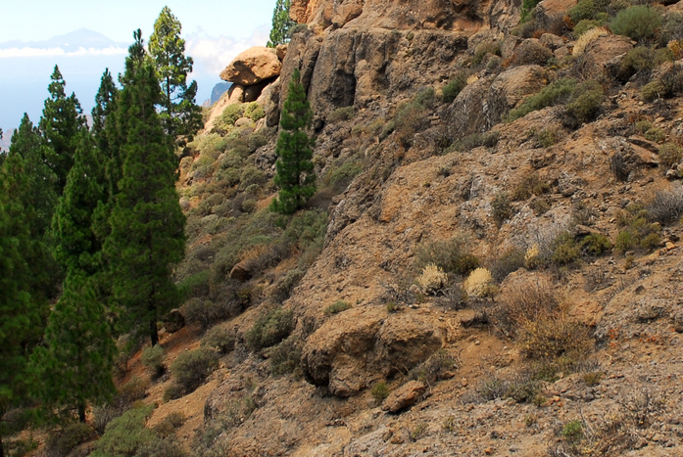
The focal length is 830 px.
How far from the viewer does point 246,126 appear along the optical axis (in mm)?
52687

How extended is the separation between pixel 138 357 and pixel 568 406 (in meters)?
19.5

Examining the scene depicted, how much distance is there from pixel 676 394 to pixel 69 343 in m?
15.9

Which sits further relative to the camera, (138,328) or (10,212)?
(138,328)

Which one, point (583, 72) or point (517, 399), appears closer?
point (517, 399)

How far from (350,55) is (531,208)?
31.0 m

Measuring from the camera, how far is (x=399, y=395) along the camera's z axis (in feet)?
39.4

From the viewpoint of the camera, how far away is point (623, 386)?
941cm

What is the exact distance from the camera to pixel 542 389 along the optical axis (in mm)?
10149

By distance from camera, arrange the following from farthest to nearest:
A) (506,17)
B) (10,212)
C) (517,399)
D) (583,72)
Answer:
1. (506,17)
2. (10,212)
3. (583,72)
4. (517,399)

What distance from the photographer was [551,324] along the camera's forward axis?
37.4ft

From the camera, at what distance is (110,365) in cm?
2221

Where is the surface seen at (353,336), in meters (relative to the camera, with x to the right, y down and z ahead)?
(0.25, 1.71, 13.63)

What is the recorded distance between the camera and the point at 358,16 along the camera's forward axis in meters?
49.6

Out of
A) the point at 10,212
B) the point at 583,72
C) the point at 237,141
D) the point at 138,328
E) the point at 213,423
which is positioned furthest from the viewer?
the point at 237,141

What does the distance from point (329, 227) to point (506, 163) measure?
6.20 meters

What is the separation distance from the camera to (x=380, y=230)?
18020 mm

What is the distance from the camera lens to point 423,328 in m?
12.7

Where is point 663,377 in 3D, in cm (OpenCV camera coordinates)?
(372, 173, 920)

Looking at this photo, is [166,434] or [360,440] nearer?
[360,440]

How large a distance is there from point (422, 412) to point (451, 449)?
1486 millimetres

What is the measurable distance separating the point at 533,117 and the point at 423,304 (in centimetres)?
643

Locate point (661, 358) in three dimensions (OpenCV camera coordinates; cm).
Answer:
(393, 161, 976)
